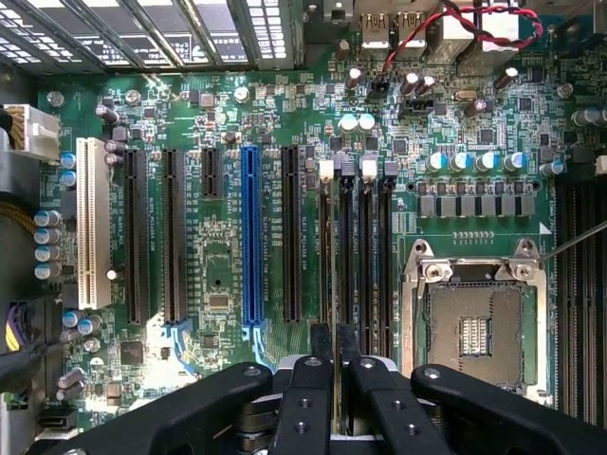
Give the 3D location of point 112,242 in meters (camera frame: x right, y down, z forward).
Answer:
(-0.102, 0.006, 0.199)

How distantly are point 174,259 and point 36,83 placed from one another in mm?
123

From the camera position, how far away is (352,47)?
19.5 cm

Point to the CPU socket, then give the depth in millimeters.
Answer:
(474,327), 196 millimeters

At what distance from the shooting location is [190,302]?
0.657ft

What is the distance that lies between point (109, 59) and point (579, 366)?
292 millimetres

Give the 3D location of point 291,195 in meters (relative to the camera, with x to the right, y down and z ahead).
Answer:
(-0.006, -0.019, 0.194)

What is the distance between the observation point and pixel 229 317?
20.0 centimetres

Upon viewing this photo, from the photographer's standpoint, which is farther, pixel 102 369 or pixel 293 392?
pixel 102 369

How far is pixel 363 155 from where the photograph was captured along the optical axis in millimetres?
196

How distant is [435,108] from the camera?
0.197 m

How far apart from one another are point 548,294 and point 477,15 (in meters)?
0.144

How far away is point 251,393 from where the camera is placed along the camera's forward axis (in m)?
0.096

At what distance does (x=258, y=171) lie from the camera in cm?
19.3

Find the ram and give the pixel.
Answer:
(337, 373)

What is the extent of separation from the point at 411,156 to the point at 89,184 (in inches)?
6.51

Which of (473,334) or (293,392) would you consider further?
(473,334)

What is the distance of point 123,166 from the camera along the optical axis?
192mm
